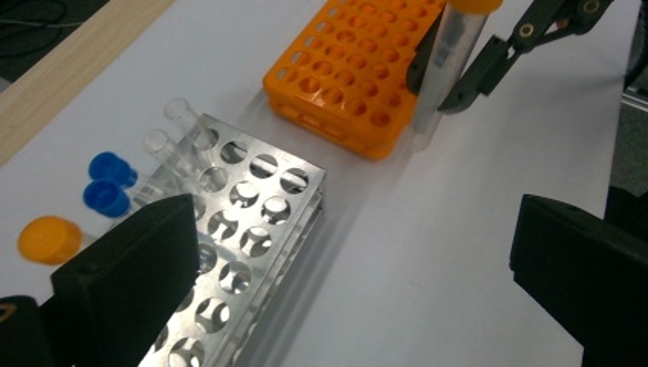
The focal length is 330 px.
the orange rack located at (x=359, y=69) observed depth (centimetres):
29.0
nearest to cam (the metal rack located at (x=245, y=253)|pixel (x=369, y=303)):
metal rack located at (x=245, y=253)
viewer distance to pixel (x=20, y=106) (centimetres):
35.3
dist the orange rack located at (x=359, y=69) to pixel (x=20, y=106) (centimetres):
36.3
